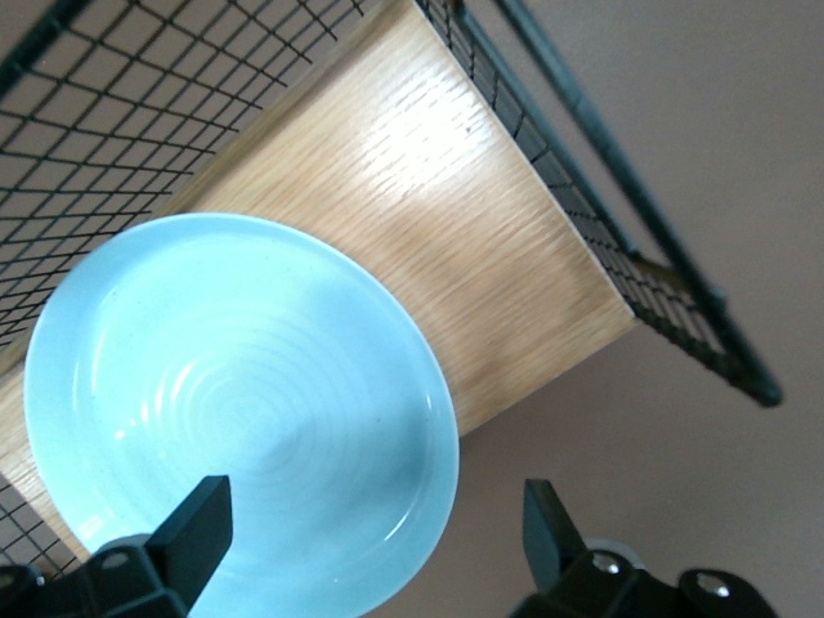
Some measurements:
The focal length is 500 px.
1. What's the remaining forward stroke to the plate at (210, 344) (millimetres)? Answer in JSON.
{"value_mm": 52}
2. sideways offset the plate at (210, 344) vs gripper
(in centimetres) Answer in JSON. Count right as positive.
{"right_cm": -7.5}
